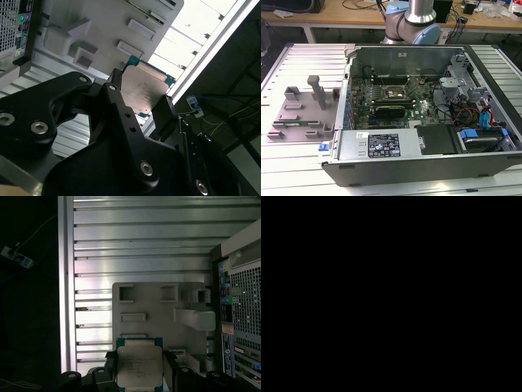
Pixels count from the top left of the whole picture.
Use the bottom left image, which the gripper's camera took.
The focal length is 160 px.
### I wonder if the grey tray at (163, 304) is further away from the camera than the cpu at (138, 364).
Yep

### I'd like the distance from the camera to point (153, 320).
37.0 cm from the camera.

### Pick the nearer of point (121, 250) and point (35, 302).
Point (121, 250) is in front.

